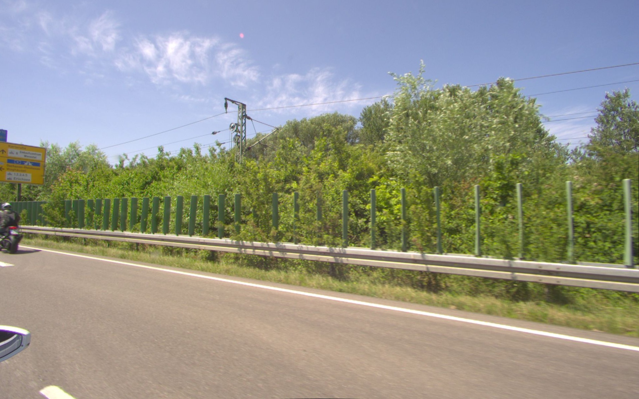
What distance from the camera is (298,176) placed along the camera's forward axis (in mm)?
11733

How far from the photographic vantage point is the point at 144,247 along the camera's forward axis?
11.6m

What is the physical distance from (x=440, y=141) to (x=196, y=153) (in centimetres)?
1109

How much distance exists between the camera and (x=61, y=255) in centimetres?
1066

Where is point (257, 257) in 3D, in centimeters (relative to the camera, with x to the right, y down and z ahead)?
(-174, 139, 907)

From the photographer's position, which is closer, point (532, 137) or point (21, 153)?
point (532, 137)

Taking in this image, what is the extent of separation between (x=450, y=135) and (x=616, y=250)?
4.92 meters

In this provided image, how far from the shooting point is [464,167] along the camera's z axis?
9.07 metres

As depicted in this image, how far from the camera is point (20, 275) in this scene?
746 centimetres

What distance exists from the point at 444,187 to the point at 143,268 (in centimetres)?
787

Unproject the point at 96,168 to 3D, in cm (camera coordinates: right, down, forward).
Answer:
(-1491, -241, 2180)

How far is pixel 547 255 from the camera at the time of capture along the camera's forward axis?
5.02 meters

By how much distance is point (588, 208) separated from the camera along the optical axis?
22.4 feet

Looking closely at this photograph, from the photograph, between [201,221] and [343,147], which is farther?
[201,221]

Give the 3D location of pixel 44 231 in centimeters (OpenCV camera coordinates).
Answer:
(-1286, 115, 1525)

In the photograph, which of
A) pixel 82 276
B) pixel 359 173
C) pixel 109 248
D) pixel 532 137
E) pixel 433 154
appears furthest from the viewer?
pixel 109 248

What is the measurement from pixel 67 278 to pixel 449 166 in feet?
31.1

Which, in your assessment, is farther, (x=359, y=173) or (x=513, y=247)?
(x=359, y=173)

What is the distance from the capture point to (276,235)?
7855 mm

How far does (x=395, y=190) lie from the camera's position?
424 inches

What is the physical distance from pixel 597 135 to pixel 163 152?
42.4 m

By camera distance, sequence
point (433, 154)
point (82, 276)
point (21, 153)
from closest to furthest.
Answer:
point (82, 276), point (433, 154), point (21, 153)

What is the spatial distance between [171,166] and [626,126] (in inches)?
1586
